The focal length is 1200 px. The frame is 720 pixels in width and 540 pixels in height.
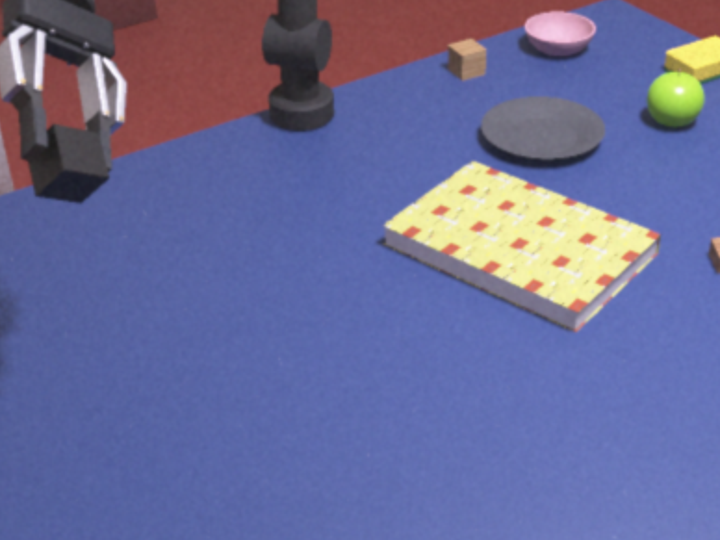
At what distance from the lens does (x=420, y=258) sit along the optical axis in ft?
4.21

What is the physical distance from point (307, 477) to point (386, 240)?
351mm

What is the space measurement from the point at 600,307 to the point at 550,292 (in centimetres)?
5.9

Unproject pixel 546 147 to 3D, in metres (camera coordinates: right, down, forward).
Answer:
(0.229, -0.150, 1.458)

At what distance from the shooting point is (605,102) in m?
1.55

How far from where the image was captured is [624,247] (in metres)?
1.25

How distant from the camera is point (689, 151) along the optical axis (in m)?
1.45

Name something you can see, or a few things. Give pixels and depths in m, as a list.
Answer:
- bowl [559,32]: 1.700 m
- book [524,244]: 1.261 m
- plate [542,127]: 1.498 m

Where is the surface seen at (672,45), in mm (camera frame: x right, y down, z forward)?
(442, -317, 1680)

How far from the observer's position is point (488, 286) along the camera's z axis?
48.62 inches

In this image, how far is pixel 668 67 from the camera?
5.269 ft

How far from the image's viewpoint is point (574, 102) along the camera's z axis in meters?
1.52

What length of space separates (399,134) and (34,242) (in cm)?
46.5

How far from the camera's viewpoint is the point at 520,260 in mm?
1237
